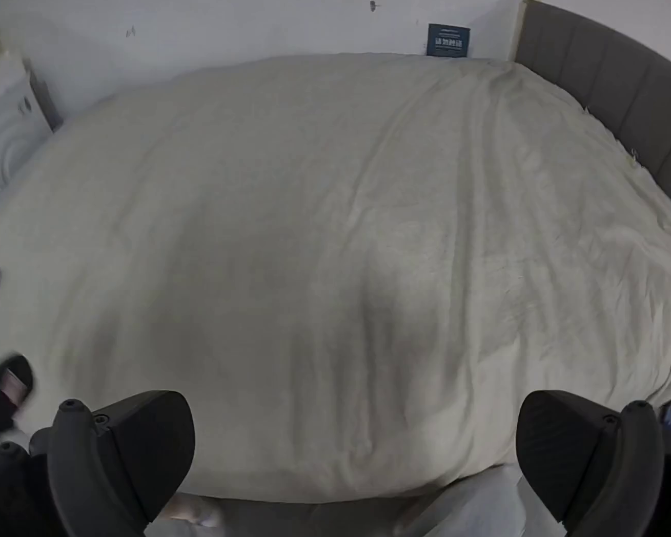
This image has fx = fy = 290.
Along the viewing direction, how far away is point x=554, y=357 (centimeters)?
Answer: I'd say 24.7 centimeters.
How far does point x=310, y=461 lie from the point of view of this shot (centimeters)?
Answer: Close to 22.4 centimeters.
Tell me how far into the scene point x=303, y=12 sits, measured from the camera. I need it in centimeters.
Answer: Estimated at 79.1 centimeters.
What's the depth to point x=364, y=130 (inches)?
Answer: That's 19.1 inches.
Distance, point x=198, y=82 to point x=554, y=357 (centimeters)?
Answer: Estimated: 112.3 centimeters.
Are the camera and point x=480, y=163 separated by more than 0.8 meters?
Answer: no
